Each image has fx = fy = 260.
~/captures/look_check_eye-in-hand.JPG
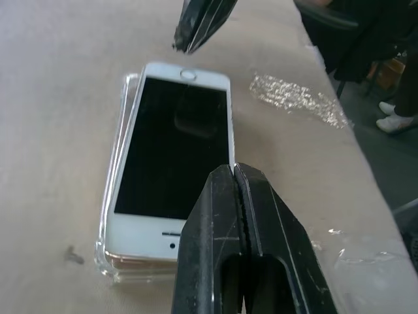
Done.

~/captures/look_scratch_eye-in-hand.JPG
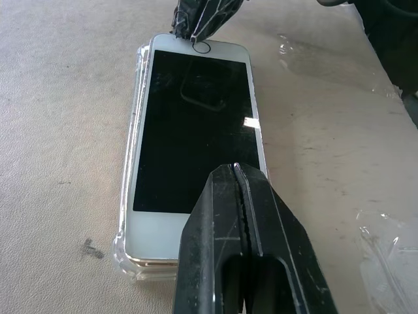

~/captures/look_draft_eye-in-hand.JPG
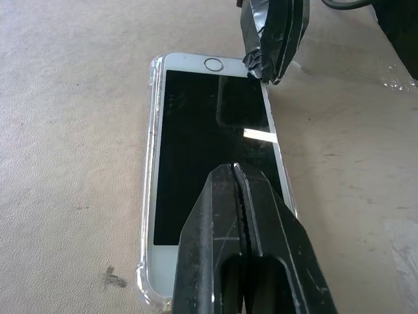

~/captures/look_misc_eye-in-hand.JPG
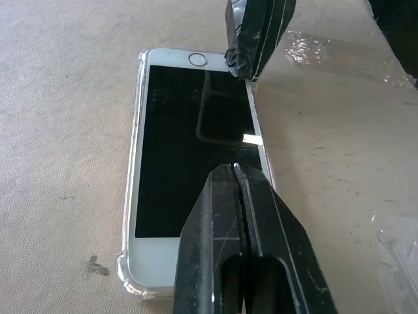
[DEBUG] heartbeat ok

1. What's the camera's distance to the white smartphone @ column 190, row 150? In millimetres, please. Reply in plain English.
The white smartphone @ column 190, row 150 is at a depth of 114 mm.
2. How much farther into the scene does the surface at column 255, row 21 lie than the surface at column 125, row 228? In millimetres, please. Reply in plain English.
The additional distance from the camera to the surface at column 255, row 21, beyond the surface at column 125, row 228, is 36 mm.
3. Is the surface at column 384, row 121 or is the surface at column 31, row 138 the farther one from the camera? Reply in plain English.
Of the pair the surface at column 384, row 121 and the surface at column 31, row 138, the one farther out is the surface at column 384, row 121.
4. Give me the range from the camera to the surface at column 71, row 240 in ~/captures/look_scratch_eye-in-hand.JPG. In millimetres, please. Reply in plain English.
Measured from the camera, the surface at column 71, row 240 in ~/captures/look_scratch_eye-in-hand.JPG is 91 mm away.
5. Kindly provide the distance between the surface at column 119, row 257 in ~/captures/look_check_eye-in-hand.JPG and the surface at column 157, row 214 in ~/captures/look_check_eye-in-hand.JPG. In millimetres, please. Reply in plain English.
Taking depth into account, the surface at column 119, row 257 in ~/captures/look_check_eye-in-hand.JPG and the surface at column 157, row 214 in ~/captures/look_check_eye-in-hand.JPG are 22 mm apart.
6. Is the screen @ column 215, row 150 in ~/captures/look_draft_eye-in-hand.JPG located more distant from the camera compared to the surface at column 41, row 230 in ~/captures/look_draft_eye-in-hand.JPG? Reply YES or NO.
YES
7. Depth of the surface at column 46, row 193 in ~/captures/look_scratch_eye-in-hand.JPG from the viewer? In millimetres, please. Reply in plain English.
From where the picture was taken, the surface at column 46, row 193 in ~/captures/look_scratch_eye-in-hand.JPG is about 99 mm away.
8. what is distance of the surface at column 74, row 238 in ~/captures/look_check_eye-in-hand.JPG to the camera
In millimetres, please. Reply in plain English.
Looking through the camera, the surface at column 74, row 238 in ~/captures/look_check_eye-in-hand.JPG is about 105 mm away.
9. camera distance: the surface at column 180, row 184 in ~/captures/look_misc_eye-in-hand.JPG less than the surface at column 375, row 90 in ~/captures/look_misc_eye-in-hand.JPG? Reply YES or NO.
YES
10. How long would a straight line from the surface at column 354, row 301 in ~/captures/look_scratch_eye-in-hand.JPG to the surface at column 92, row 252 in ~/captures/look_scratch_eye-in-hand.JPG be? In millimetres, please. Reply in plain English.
As the crow flies, the surface at column 354, row 301 in ~/captures/look_scratch_eye-in-hand.JPG to the surface at column 92, row 252 in ~/captures/look_scratch_eye-in-hand.JPG is 101 mm.
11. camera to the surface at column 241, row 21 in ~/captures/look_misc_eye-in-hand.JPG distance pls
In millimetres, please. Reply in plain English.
Looking through the camera, the surface at column 241, row 21 in ~/captures/look_misc_eye-in-hand.JPG is about 130 mm away.
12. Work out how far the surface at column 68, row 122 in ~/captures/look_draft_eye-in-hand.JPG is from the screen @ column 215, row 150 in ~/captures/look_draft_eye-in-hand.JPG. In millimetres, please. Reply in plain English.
Taking depth into account, the surface at column 68, row 122 in ~/captures/look_draft_eye-in-hand.JPG and the screen @ column 215, row 150 in ~/captures/look_draft_eye-in-hand.JPG are 70 mm apart.
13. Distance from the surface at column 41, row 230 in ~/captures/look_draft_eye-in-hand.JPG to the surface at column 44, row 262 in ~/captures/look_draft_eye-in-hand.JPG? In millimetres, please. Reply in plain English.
The segment joining the surface at column 44, row 262 in ~/captures/look_draft_eye-in-hand.JPG and the surface at column 41, row 230 in ~/captures/look_draft_eye-in-hand.JPG has a length of 12 mm.
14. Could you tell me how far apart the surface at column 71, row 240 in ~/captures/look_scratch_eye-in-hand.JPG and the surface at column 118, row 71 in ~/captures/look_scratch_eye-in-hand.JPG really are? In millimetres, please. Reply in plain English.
The distance of the surface at column 71, row 240 in ~/captures/look_scratch_eye-in-hand.JPG from the surface at column 118, row 71 in ~/captures/look_scratch_eye-in-hand.JPG is about 93 mm.
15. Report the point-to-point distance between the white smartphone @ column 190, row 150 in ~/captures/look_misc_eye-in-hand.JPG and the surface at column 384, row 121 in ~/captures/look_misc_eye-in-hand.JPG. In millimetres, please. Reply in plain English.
Taking depth into account, the white smartphone @ column 190, row 150 in ~/captures/look_misc_eye-in-hand.JPG and the surface at column 384, row 121 in ~/captures/look_misc_eye-in-hand.JPG are 121 mm apart.
